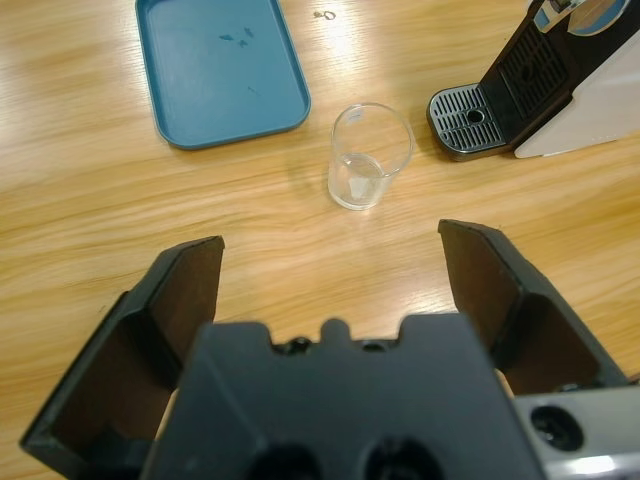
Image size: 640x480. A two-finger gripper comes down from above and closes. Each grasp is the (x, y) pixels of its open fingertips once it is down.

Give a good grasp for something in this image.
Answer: [[322, 139], [410, 173]]

